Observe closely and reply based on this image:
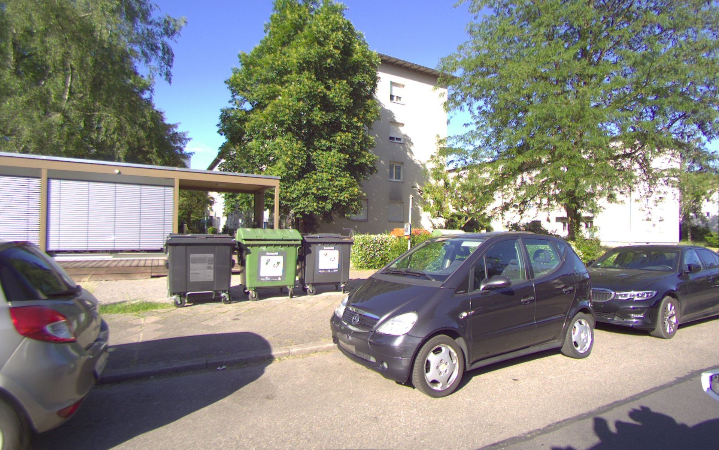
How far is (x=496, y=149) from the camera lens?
18012 mm

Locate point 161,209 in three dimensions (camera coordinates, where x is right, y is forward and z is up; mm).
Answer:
(-6085, 11192, 541)

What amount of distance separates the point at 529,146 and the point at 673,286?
32.6 ft

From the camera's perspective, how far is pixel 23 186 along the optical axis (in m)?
9.67

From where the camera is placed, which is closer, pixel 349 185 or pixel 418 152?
pixel 349 185

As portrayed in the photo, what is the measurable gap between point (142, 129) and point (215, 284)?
49.5 feet

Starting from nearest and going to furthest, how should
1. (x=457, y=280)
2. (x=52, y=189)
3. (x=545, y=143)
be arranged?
(x=457, y=280)
(x=52, y=189)
(x=545, y=143)

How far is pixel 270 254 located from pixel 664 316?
7.03 metres

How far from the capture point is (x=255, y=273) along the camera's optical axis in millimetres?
7538

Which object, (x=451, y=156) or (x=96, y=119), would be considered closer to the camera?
(x=451, y=156)

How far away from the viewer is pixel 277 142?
58.1 ft

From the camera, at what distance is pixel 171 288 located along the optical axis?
6712 mm

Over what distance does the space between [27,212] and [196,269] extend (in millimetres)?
6499

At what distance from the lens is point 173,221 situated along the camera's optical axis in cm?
1129

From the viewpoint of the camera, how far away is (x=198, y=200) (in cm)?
2968

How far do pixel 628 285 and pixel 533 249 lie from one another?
79.7 inches

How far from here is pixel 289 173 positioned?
57.9 feet

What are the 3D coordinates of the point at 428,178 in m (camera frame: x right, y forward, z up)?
(5.10, 28.22, 3.63)

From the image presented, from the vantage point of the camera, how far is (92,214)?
1036 cm

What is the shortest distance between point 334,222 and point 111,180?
14970 mm

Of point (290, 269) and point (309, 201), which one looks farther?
point (309, 201)

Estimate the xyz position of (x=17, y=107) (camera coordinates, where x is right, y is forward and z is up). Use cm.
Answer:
(-1226, 1311, 409)

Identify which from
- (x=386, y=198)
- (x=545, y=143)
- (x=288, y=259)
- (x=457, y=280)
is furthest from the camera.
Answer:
(x=386, y=198)
